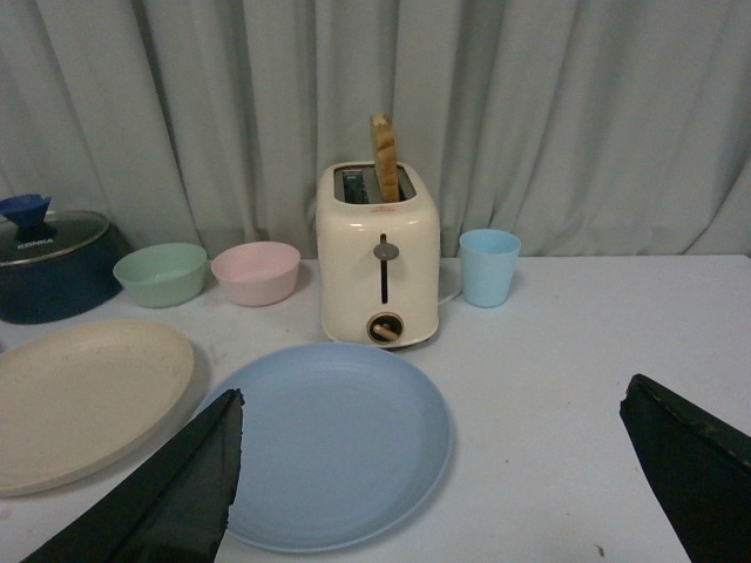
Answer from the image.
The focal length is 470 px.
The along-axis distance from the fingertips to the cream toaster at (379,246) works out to 337 mm.
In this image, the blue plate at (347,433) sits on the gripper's left.
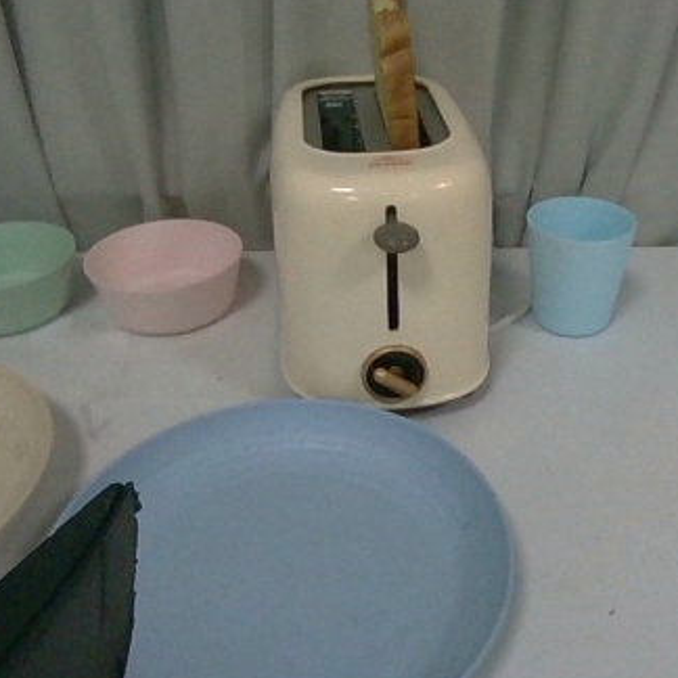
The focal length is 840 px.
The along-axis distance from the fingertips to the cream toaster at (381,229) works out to 336 mm.
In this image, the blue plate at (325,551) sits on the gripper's left.
